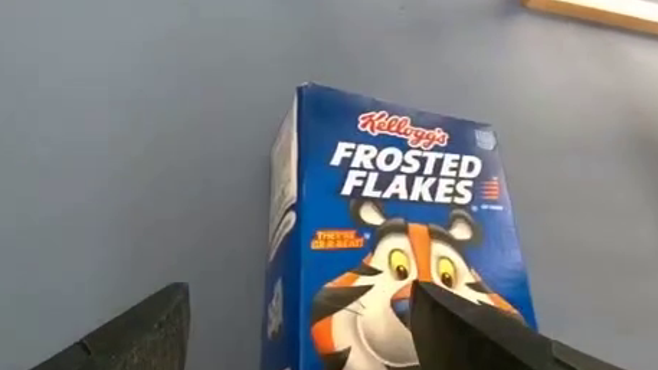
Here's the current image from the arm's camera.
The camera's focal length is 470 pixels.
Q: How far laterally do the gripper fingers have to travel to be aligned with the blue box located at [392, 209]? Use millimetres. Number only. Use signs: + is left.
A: -24
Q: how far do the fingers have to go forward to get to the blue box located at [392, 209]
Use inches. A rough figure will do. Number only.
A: 1
